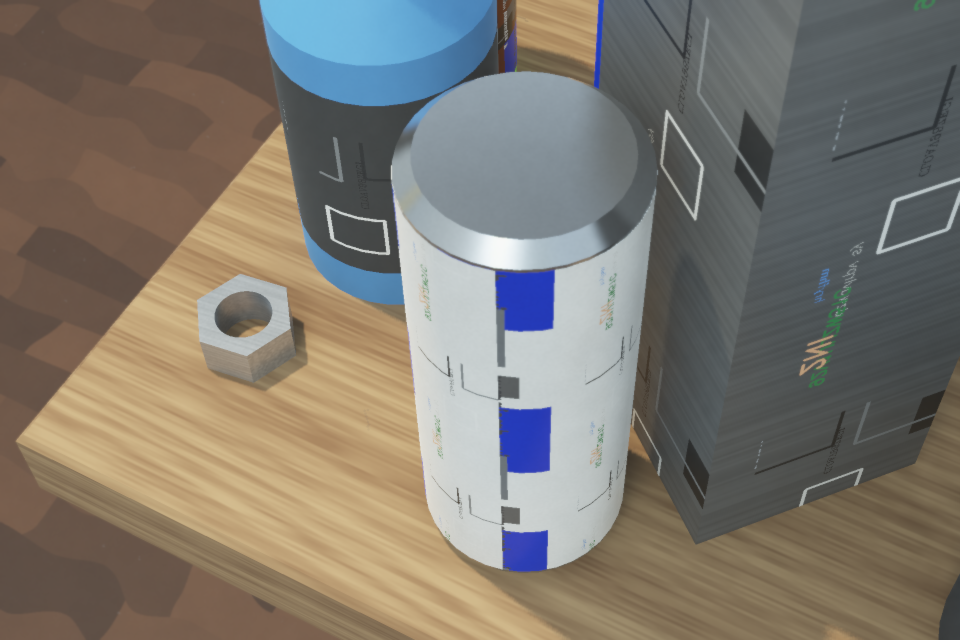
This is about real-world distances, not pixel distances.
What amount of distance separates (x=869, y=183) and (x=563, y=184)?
0.059 m

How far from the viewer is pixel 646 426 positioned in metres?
0.397

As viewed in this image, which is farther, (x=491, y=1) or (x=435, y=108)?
(x=491, y=1)

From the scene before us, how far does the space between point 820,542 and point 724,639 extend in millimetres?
39

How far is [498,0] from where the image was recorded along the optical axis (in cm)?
43.6

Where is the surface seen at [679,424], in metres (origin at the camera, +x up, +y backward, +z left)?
(-0.026, -0.369, -0.050)

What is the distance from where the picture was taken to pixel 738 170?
28.4 centimetres

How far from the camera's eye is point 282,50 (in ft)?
1.217

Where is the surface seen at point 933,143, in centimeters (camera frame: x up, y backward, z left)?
(3.4, -28.3, -8.7)

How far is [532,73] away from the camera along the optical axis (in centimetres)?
30.4

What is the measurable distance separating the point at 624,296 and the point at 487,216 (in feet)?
0.122

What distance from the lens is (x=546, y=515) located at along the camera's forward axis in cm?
35.7

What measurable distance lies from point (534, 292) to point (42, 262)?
117.0 centimetres

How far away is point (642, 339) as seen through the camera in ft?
1.233

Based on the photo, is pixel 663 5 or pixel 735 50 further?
pixel 663 5

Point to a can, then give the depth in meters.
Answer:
(524, 309), 0.289 meters

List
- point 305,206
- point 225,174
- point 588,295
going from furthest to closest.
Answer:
point 225,174
point 305,206
point 588,295

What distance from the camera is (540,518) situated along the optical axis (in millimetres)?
357
